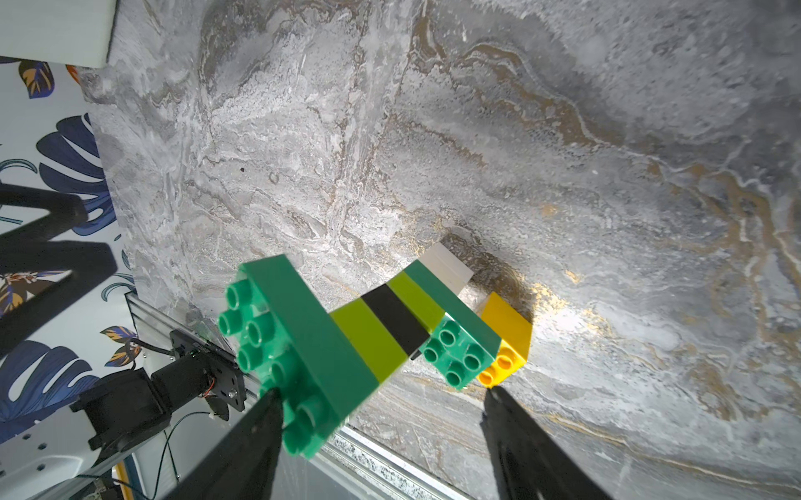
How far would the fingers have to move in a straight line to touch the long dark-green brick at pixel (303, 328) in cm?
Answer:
3.8
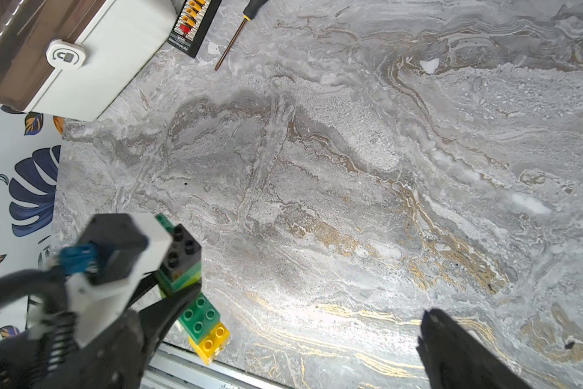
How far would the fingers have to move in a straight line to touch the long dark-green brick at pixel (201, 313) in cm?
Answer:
24.5
